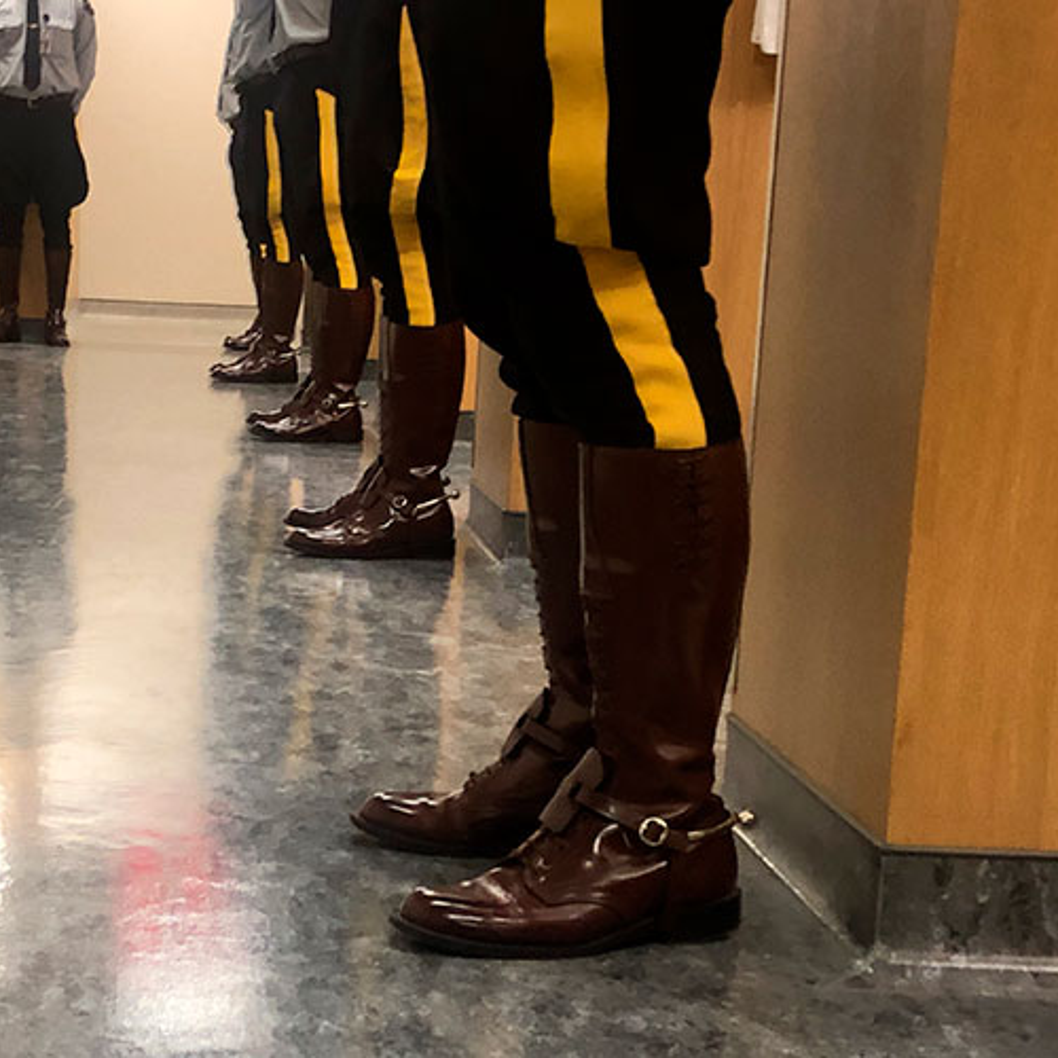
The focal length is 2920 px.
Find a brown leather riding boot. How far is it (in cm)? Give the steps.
Pixel: (644, 731)
Edges: (572, 955), (707, 451)
Size in the image = √((707 − 572)² + (955 − 451)²) = 522 px
Actual size ≈ 45.0 cm
Depth = focal length × actual size / size in the image = 2920 × 45.0 / 522 = 251.7 cm
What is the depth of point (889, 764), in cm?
253.7
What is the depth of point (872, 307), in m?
2.615
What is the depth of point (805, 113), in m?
2.789
